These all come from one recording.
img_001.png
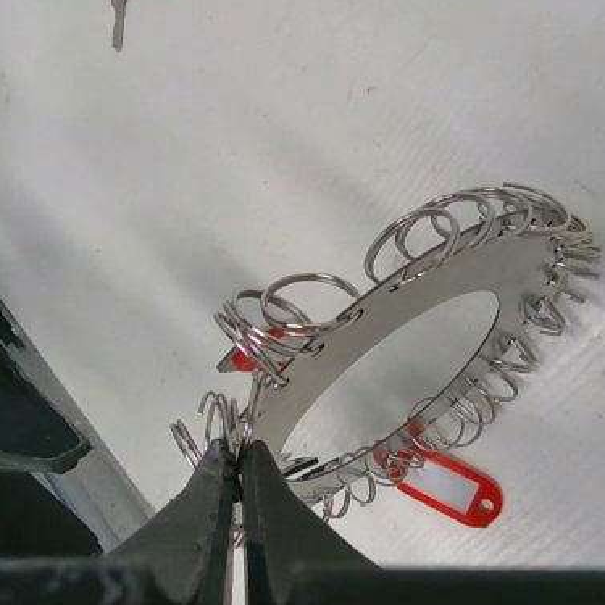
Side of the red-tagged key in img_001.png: right.
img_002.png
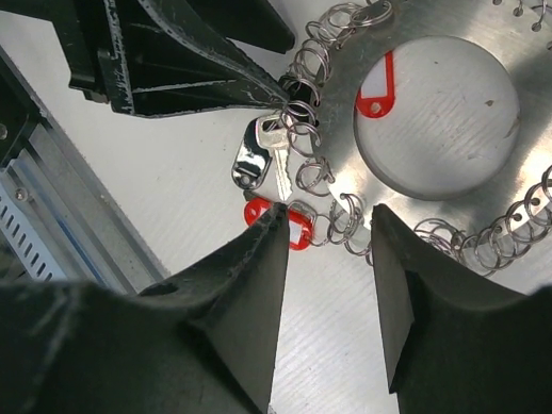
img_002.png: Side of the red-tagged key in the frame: right.
